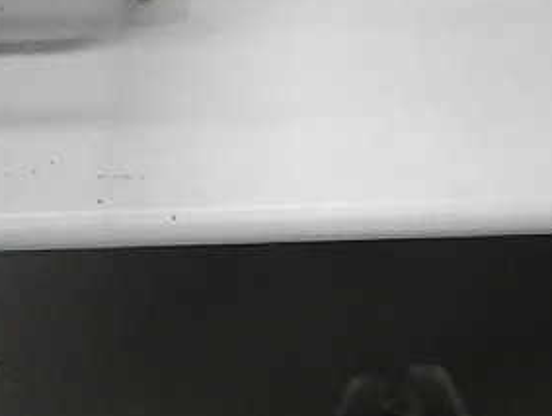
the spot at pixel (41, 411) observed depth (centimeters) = 120.3
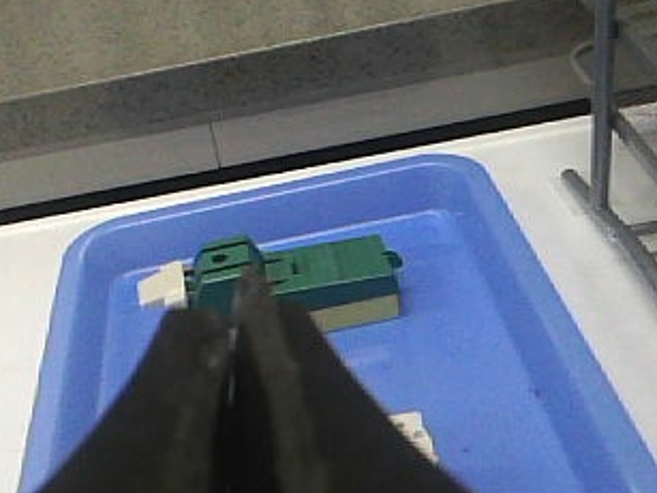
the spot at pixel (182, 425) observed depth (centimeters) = 9.0
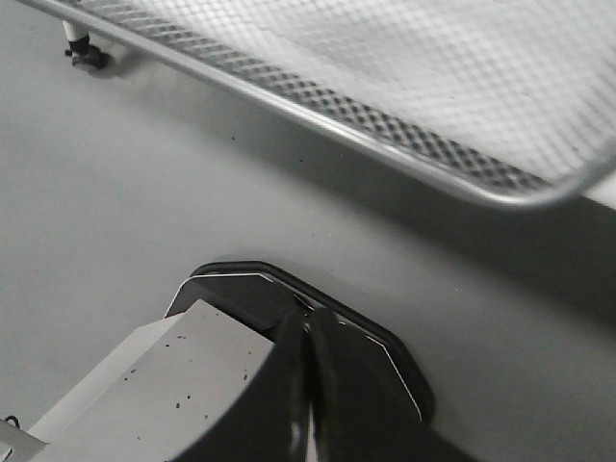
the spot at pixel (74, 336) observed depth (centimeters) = 110.8
